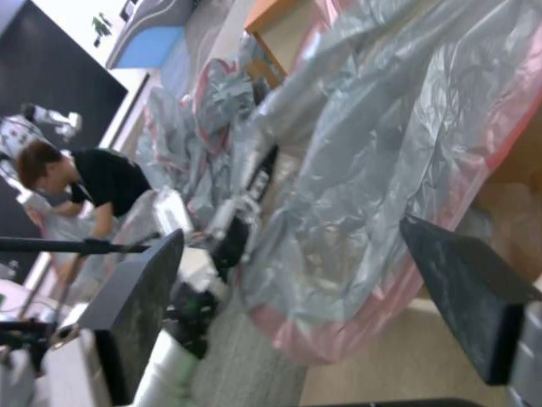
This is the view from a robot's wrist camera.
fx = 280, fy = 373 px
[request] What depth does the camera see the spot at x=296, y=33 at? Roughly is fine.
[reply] Maybe 47 centimeters.
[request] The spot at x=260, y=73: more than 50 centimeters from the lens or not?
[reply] Yep.
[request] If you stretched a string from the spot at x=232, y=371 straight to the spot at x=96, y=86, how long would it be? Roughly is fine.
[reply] Estimated: 439 centimeters.
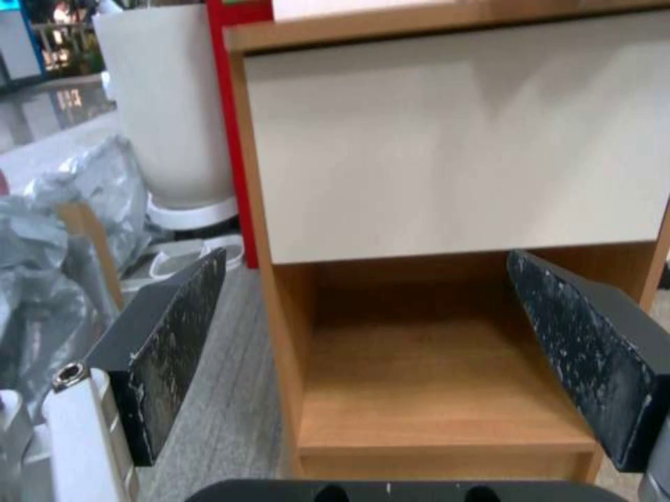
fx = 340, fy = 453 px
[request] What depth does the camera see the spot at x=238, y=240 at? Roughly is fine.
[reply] Maybe 98 centimeters.
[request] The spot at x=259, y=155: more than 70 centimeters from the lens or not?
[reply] Nope.
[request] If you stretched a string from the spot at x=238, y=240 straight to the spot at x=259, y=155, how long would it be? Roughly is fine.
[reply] Estimated: 72 centimeters.
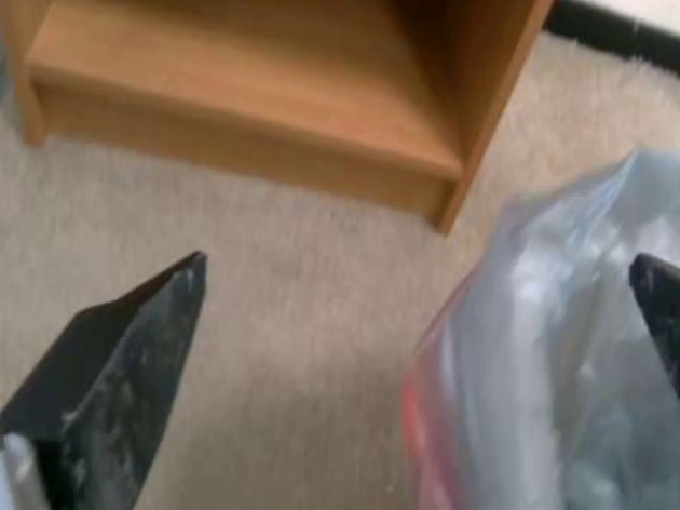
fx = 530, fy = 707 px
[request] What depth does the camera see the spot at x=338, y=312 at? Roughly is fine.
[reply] Maybe 45 centimeters.
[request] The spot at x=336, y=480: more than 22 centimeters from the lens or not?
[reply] Yep.
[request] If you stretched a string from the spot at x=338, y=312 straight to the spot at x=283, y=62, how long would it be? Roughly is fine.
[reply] Estimated: 18 centimeters.
